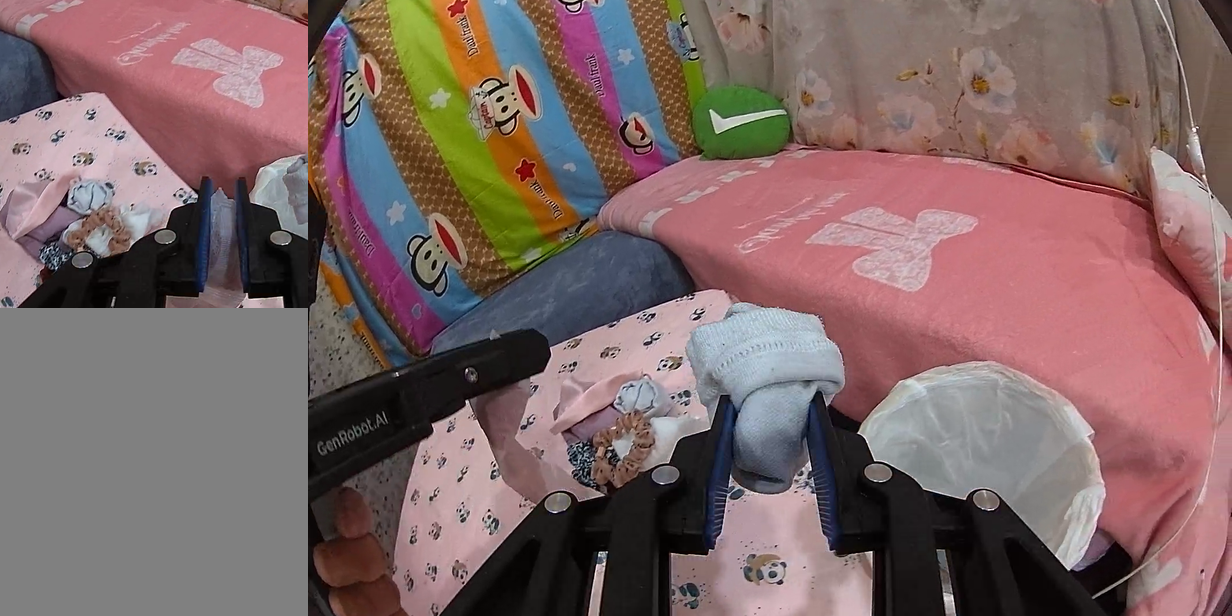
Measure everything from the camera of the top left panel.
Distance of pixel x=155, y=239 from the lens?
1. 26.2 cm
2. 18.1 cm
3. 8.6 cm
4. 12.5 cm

3.

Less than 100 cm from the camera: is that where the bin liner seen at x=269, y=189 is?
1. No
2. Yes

2.

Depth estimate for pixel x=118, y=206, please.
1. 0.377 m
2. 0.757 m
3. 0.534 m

1.

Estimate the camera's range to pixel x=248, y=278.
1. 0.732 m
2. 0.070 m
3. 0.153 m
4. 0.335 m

2.

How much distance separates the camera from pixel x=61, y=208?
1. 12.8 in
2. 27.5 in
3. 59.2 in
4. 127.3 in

1.

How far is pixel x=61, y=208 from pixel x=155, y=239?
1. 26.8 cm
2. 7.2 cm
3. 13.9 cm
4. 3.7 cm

1.

